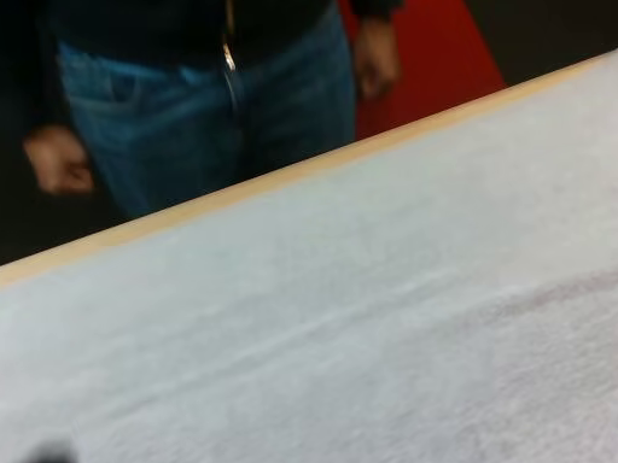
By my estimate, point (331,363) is 59 cm from the camera.
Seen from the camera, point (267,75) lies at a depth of 88 cm.
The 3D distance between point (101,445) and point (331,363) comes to 19 cm.
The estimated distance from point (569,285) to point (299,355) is 23 cm.
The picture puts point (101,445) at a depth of 58 cm.
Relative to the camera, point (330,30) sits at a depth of 90 cm.
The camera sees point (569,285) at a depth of 60 cm.
